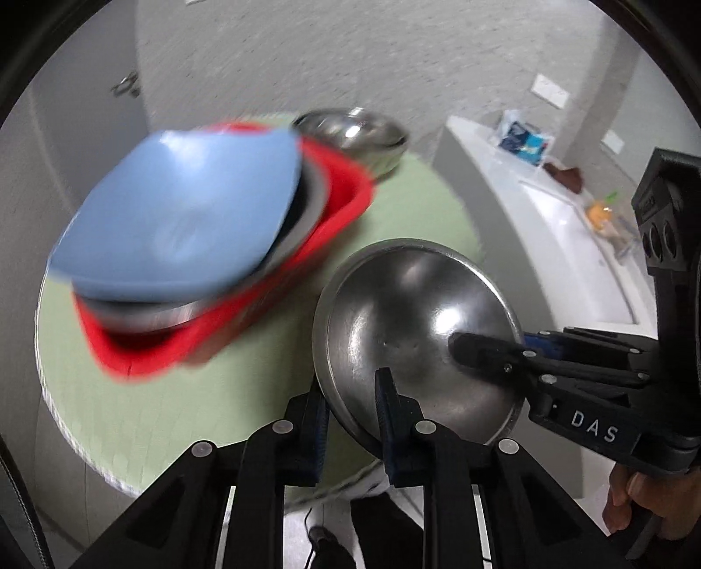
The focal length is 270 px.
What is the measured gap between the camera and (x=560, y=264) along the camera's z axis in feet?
1.566

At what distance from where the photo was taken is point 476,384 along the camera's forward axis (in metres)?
0.146

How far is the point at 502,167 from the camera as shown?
26.22 inches

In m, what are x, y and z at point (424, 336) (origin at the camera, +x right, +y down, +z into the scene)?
(0.046, 0.020, 0.166)

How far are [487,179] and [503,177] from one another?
0.050 metres

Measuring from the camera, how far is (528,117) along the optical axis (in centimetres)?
58.6

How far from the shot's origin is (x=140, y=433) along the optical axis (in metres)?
0.172

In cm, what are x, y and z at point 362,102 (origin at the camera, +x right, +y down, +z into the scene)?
(2.9, -55.7, 59.6)

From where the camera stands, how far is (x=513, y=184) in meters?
0.620

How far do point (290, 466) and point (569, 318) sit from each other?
1.816 feet

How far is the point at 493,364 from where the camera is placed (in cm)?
13.3

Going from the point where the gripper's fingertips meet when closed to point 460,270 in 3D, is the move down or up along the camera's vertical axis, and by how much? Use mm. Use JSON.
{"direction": "up", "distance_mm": 56}

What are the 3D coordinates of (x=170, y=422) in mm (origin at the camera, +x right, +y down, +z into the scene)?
(-158, 103, 182)

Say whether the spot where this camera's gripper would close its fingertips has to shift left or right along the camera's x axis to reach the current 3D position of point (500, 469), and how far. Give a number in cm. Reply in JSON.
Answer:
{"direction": "right", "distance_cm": 4.0}

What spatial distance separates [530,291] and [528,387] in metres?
0.533

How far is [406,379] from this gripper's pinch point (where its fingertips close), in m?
0.043

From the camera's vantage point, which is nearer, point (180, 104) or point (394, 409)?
point (394, 409)

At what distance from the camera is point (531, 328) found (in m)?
0.518

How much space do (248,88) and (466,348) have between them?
80.7cm

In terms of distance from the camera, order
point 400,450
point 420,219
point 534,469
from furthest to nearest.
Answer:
1. point 420,219
2. point 400,450
3. point 534,469

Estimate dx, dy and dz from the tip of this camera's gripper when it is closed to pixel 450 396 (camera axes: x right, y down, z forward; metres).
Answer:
(0.059, 0.020, 0.018)

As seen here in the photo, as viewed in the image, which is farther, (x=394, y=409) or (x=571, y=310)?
(x=571, y=310)

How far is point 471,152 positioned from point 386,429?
852 millimetres

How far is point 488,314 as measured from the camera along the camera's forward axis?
16.1cm

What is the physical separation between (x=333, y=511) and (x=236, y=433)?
913 mm

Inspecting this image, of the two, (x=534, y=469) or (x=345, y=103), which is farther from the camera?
(x=345, y=103)

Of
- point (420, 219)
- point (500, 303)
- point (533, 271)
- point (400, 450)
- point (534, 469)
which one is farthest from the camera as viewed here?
point (533, 271)
